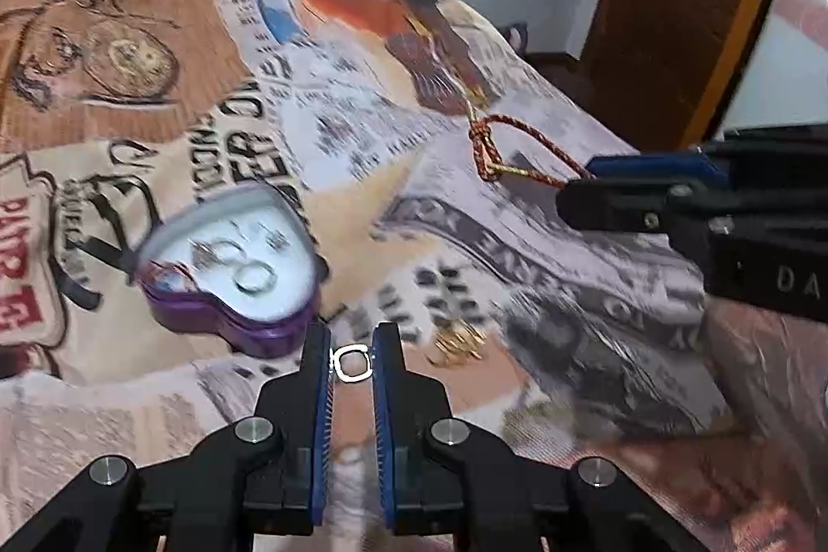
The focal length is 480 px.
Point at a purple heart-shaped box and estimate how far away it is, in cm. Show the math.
Location: (230, 275)
Endpoints: (159, 323), (314, 240)
Span in pixels = √((314 − 159)² + (323 − 240)²) = 176 px
Actual span ≈ 9.7 cm
Distance = focal length × actual span ÷ span in pixels = 480 × 9.7 ÷ 176 = 26.5 cm
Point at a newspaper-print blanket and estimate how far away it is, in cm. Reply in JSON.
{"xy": [509, 224], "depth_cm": 27.6}
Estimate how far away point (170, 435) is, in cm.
18.9
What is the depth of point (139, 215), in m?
0.284
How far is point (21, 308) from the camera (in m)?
0.221
